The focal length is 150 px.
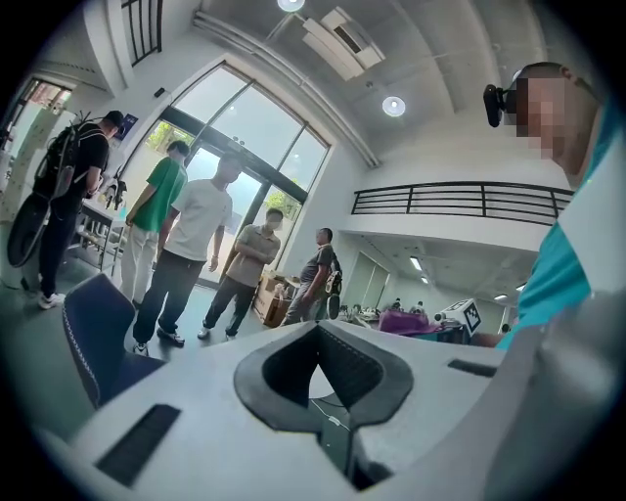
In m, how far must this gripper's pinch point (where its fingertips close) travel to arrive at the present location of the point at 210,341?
1.900

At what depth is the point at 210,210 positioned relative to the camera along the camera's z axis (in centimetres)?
102.7

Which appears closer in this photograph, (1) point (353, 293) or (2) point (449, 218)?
(2) point (449, 218)

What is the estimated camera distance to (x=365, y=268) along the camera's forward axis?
5054mm

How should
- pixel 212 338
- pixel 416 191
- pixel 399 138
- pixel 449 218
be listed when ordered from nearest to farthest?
pixel 212 338
pixel 449 218
pixel 416 191
pixel 399 138

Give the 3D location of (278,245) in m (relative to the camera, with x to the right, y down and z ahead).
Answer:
(-0.391, -0.033, 1.583)

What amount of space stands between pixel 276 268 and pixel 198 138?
3.057 meters

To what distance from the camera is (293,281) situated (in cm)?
286.4

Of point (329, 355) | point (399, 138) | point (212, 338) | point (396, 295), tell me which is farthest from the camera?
point (396, 295)

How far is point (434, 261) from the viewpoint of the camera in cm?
357.5

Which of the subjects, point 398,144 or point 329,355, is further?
point 398,144

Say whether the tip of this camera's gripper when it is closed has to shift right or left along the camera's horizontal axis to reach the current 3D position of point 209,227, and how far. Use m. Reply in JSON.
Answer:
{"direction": "left", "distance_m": 0.875}

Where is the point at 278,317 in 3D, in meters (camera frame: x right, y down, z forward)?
(-0.597, 1.160, 2.289)

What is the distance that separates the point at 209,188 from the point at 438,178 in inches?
152.31

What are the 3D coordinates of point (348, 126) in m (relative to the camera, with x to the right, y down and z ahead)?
(0.868, -3.052, 3.033)

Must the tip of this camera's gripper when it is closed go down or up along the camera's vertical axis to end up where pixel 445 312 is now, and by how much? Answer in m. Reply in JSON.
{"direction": "down", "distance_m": 0.103}

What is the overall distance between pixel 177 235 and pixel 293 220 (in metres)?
2.588

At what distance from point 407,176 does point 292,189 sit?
9.033 feet

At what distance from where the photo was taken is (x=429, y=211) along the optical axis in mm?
2472

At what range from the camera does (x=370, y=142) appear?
3968 mm

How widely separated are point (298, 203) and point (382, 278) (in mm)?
4862

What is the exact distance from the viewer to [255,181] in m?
2.738

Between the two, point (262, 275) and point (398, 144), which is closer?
point (262, 275)

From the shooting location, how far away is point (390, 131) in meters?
3.529

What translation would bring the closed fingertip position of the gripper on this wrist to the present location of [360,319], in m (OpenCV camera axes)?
(1.483, 2.249, 4.249)

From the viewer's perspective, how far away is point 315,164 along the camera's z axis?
356.5 centimetres

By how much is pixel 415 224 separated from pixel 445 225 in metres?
0.552
